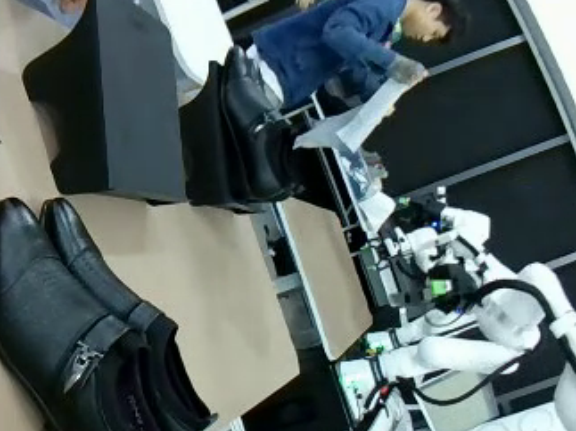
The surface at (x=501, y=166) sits 199.1 inches from the camera.
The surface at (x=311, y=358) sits 85.4 inches from the camera.
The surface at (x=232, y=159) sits 42.2 inches from the camera.
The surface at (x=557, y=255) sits 193.0 inches from the camera.
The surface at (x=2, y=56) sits 25.8 inches from the camera.
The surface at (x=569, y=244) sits 191.6 inches from the camera.
